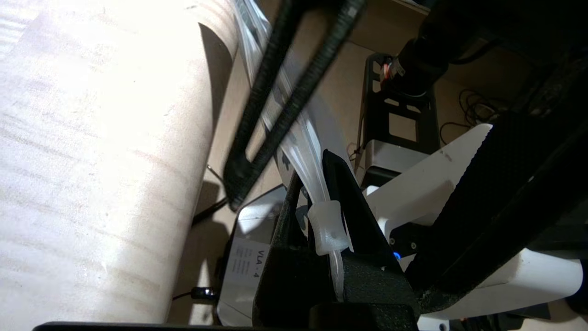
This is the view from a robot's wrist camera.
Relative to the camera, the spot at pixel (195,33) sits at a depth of 25 centimeters.
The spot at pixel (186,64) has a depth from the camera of 24 centimeters.
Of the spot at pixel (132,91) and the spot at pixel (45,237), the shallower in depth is the spot at pixel (45,237).
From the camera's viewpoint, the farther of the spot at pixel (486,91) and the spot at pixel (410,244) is the spot at pixel (486,91).
